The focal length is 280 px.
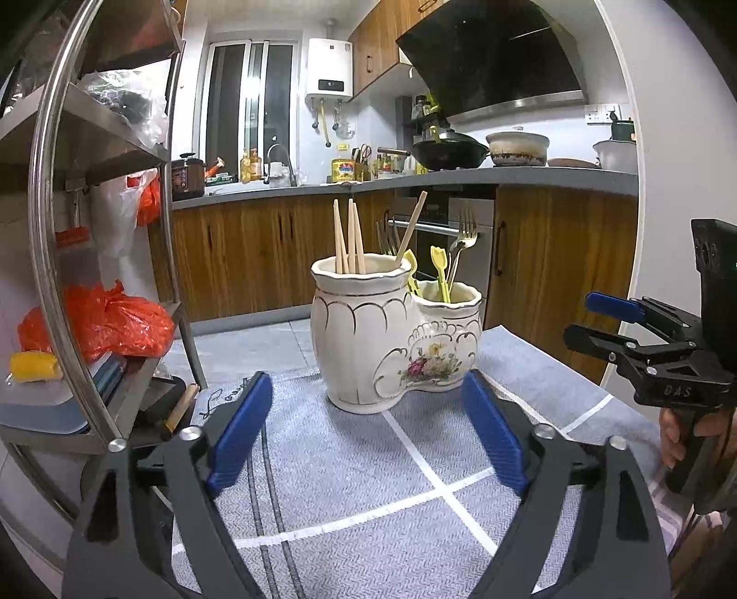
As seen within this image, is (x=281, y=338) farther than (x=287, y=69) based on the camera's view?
No

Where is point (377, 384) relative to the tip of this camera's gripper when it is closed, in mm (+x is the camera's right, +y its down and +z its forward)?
(11, 33, 99)

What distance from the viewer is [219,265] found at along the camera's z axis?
140.5 cm

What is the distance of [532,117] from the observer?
3.063ft

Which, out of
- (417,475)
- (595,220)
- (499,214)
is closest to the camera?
(417,475)

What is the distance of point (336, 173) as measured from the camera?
1798 mm

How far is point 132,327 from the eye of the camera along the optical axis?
385mm

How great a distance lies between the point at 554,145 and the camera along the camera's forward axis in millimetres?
886

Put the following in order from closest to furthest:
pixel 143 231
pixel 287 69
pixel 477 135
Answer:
pixel 143 231
pixel 477 135
pixel 287 69

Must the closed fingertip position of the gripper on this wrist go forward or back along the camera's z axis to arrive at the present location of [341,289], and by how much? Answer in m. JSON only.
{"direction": "forward", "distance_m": 0.079}

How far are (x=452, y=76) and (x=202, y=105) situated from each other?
1.808 metres

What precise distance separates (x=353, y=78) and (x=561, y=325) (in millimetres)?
2140

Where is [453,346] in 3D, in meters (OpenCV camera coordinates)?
(0.081, 0.041, 0.249)

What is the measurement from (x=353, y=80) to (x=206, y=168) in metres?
1.300

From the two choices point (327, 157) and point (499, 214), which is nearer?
point (499, 214)

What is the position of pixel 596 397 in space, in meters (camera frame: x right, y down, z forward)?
(0.261, 0.108, 0.227)

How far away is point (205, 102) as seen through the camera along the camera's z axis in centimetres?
153.1

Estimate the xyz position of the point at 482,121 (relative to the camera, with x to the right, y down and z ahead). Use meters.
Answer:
(0.637, -0.975, 1.213)

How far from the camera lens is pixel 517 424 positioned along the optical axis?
7.4 centimetres

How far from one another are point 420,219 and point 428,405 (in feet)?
2.882

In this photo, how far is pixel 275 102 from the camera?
176.9cm

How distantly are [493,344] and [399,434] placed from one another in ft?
0.687

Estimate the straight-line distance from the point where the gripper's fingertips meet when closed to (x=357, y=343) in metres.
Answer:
0.084

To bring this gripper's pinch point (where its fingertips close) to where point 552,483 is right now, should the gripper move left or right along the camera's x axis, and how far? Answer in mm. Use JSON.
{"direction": "right", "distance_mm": 46}

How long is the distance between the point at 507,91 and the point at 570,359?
1.188 metres

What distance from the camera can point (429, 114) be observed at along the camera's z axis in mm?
1437
